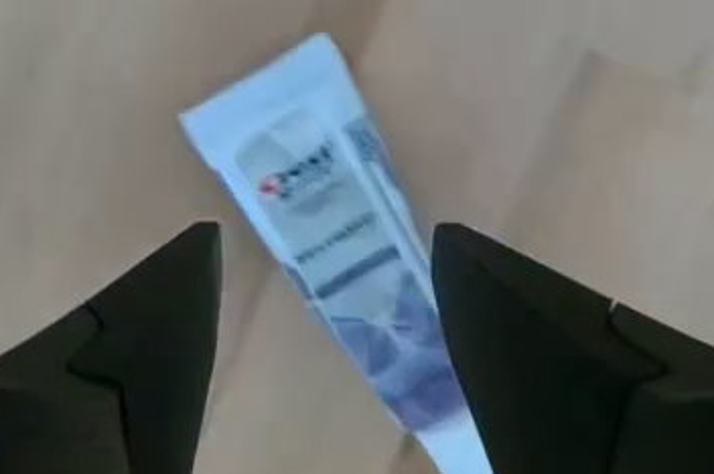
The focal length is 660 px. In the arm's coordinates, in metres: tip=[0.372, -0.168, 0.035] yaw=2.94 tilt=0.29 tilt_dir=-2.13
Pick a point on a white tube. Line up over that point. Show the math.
White tube: at (339, 260)
Where the gripper would land: (308, 227)
Error right in the picture ≈ 0.007 m
Error up in the picture ≈ -0.007 m
Picture right, in the arm's axes = (cos(yaw), sin(yaw)) = (cos(2.94), sin(2.94)) = (-0.980, 0.200)
Picture up, in the arm's axes = (-sin(yaw), cos(yaw)) = (-0.200, -0.980)
Move = error right * picture right + error up * picture up = 0.007 * (-0.980, 0.200) + (-0.007) * (-0.200, -0.980) = (-0.005, 0.008) m
Target = tip + move = (0.372, -0.168) + (-0.005, 0.008) = (0.367, -0.160) m
Length of the move = sqrt((-0.005)^2 + 0.008^2) = 0.009 m
Lined up before moving (within 0.02 m)? 0.009 < 0.02, so yes
